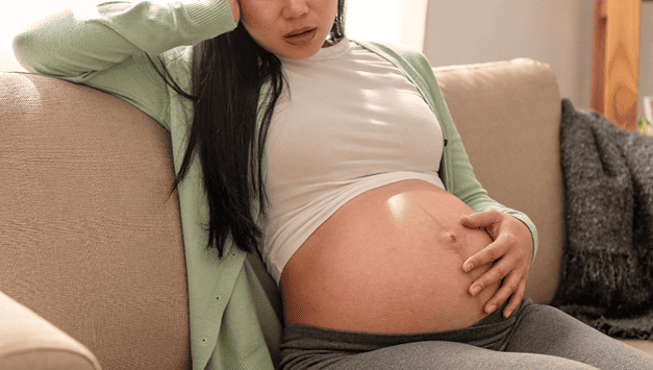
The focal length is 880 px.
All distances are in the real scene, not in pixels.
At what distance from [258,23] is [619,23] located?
64.1 inches

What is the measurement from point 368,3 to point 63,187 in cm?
130

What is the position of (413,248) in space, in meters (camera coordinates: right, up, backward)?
(0.12, -0.08, -1.20)

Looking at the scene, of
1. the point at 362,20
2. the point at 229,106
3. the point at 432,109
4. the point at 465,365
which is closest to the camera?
the point at 465,365

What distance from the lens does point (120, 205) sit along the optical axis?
3.88 feet

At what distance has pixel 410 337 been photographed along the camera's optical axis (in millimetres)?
1162

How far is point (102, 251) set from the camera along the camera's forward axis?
115 centimetres

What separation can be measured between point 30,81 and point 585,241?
1.05 meters

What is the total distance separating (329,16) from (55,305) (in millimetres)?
568

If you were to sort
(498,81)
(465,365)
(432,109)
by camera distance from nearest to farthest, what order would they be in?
(465,365), (432,109), (498,81)

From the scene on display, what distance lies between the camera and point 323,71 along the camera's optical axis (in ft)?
4.53

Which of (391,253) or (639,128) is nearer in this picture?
(391,253)

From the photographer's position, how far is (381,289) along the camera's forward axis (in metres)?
1.17

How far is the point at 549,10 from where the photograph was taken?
292 cm

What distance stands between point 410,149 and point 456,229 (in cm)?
18

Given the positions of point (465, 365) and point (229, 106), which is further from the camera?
point (229, 106)

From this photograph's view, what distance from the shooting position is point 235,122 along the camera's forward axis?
1.25 m

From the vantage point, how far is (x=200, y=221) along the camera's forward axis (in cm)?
124

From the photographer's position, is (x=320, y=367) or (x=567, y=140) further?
(x=567, y=140)

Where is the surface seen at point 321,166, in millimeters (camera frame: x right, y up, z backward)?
(-8, 27, -1282)

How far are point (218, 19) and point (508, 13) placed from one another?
1.76 meters

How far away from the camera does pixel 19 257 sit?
1.08 metres

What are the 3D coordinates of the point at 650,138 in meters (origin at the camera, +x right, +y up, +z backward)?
(0.65, 0.10, -1.81)
